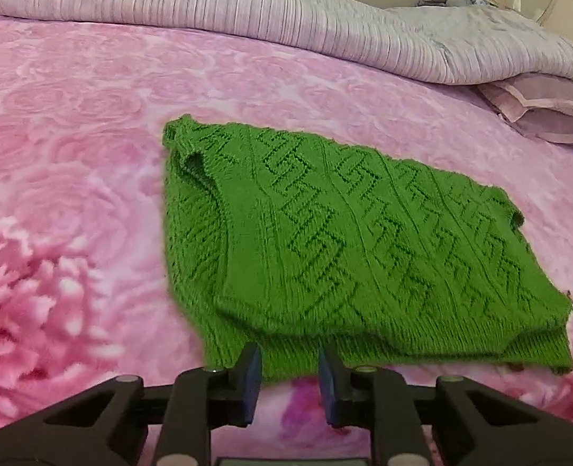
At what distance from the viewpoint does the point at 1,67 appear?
47.3 centimetres

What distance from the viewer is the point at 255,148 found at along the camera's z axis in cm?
36.0

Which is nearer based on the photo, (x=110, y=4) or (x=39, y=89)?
(x=39, y=89)

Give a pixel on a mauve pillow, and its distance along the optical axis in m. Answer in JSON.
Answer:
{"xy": [560, 109], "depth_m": 0.862}

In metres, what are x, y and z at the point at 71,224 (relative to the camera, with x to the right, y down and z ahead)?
(-0.161, -0.008, 0.268)

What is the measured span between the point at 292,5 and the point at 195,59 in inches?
11.74

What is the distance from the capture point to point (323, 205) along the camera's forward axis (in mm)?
320

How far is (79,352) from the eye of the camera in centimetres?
19.9

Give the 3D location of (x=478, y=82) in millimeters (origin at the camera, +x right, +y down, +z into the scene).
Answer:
(493, -397, 894)

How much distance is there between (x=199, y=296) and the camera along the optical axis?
0.766ft

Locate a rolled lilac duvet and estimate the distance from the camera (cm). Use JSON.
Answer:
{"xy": [247, 7], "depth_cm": 75.3}

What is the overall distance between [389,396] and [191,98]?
0.500 metres

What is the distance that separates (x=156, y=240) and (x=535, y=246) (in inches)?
17.52

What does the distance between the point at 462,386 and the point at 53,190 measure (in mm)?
323

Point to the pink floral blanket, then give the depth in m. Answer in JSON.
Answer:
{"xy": [35, 141], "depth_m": 0.341}

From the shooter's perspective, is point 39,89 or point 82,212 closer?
point 82,212

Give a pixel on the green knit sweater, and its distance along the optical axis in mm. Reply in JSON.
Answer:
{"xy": [343, 247], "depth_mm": 289}

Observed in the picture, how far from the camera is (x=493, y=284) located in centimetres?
31.0

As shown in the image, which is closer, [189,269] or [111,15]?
[189,269]

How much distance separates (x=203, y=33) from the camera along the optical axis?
75.6cm

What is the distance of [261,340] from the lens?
0.736 ft
